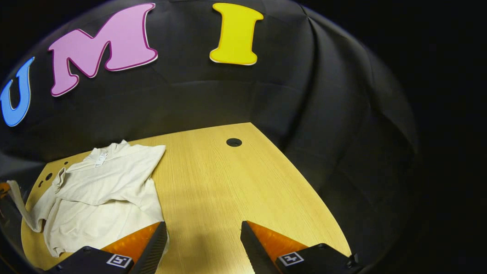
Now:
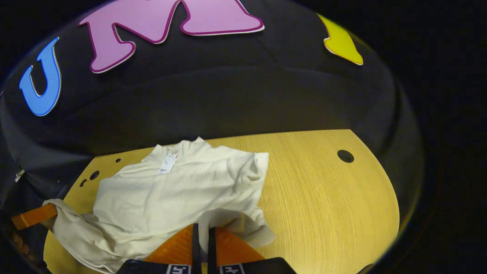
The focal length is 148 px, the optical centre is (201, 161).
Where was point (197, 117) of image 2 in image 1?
[118, 125]
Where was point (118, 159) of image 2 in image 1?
[66, 162]
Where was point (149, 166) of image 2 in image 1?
[88, 163]
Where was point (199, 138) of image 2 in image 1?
[123, 140]
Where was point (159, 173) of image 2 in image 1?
[94, 167]
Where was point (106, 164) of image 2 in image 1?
[57, 167]
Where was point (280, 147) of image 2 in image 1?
[179, 141]
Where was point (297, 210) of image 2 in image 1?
[180, 181]
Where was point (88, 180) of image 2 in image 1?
[44, 181]
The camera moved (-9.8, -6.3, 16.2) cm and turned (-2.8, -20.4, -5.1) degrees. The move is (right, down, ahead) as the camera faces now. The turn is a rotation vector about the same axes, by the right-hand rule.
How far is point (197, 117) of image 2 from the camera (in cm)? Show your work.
In image 1: (118, 125)
Lens distortion: too large to triangulate
Depth by eye ~ 37.1 cm
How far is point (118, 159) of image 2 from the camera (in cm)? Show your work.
In image 1: (66, 162)
Lens distortion: too large to triangulate
Depth by eye ~ 50.7 cm
